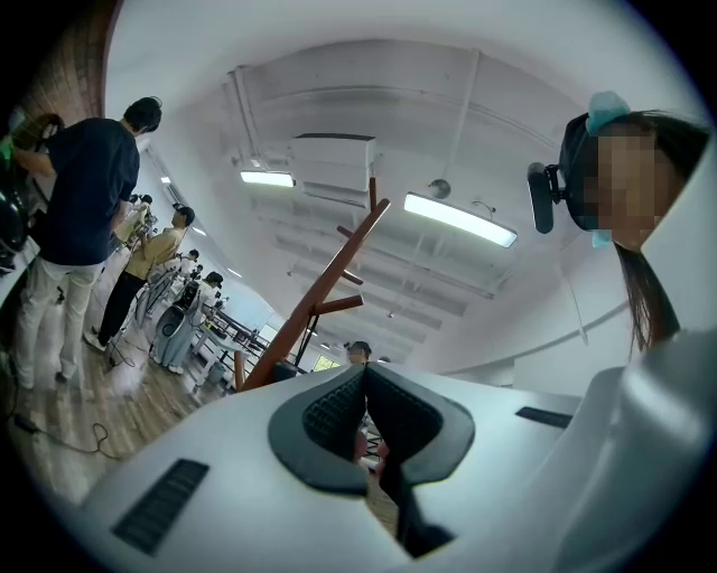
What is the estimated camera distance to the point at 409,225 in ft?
7.813

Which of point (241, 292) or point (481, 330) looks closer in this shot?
point (481, 330)

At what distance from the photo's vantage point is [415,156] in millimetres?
1559

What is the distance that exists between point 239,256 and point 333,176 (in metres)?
3.535

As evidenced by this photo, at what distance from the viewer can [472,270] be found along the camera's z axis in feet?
8.255

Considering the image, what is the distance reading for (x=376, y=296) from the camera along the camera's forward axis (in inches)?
170.82

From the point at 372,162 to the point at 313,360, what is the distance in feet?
21.127

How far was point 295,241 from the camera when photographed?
163.38 inches

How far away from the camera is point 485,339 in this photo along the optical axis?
8.326ft

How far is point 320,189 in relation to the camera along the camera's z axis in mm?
1829

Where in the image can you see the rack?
[319, 303]

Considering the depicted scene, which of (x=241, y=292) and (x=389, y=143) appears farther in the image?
(x=241, y=292)

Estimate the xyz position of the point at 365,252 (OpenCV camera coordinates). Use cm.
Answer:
(11.9, -60.6, 314.3)

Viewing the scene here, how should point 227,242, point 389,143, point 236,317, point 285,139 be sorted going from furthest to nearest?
1. point 236,317
2. point 227,242
3. point 285,139
4. point 389,143

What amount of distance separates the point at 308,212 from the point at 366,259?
1.535 meters

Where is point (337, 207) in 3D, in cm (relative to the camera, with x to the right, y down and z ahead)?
(-36.3, -128.7, 266.4)

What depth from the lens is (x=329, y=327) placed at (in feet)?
21.448

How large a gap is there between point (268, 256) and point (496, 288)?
551.5 cm
